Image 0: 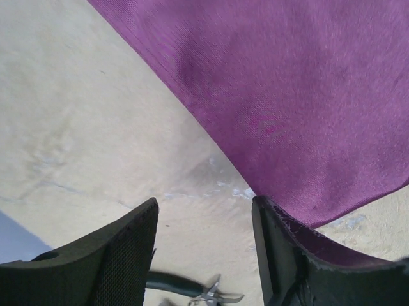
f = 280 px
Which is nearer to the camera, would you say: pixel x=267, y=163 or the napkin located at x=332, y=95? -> napkin located at x=332, y=95
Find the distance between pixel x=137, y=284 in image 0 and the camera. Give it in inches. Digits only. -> 4.3
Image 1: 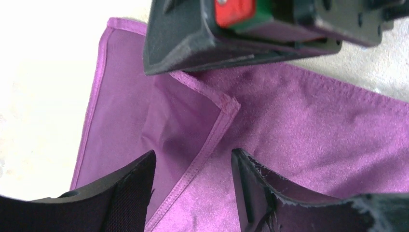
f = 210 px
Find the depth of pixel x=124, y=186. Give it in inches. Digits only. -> 3.5
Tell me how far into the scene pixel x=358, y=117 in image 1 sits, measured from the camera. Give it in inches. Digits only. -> 5.1
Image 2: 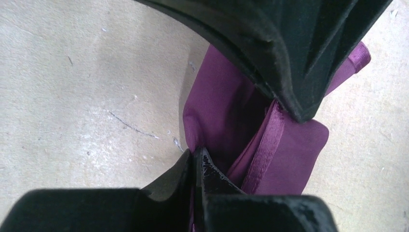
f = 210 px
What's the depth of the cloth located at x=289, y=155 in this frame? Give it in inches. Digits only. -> 4.2
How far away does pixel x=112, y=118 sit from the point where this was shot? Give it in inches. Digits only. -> 5.6
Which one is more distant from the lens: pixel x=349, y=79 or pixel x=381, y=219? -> pixel x=381, y=219
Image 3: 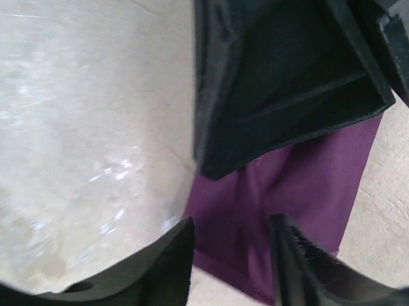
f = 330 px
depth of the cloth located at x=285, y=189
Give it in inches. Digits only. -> 6.4
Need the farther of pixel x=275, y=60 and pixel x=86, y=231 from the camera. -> pixel x=86, y=231
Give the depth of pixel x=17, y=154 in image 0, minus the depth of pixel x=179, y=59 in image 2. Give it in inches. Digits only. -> 2.5
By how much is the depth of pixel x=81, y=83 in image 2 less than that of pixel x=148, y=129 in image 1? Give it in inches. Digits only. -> 1.4
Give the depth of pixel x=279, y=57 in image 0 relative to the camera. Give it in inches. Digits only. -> 5.2
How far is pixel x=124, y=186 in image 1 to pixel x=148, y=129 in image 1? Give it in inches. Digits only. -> 3.3
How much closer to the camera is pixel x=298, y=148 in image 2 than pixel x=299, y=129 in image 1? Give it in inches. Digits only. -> 1.3
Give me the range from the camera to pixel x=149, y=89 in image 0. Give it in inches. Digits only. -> 6.1
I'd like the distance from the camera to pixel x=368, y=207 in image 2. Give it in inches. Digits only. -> 7.3
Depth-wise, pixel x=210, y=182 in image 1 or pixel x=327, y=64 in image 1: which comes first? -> pixel x=327, y=64 in image 1
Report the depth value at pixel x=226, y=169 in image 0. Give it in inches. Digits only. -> 6.8
